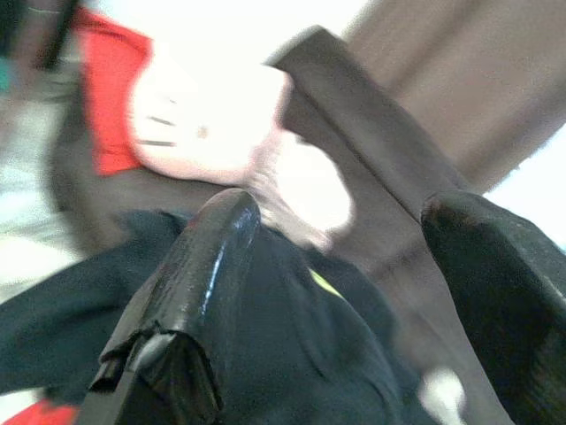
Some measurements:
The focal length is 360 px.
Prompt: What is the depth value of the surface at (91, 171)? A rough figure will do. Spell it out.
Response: Eighty-one centimetres

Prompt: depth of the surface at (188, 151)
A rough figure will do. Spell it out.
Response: Seventy-eight centimetres

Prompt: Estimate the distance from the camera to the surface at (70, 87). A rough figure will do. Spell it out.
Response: Eighty-eight centimetres

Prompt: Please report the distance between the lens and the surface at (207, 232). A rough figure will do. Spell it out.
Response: Seven centimetres

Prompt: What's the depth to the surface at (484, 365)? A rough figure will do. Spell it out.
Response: Eight centimetres

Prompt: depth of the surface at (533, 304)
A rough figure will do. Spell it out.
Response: Six centimetres

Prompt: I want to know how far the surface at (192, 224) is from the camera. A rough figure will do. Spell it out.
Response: Eight centimetres

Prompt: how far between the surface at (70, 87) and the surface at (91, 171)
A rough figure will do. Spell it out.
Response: Twenty-four centimetres

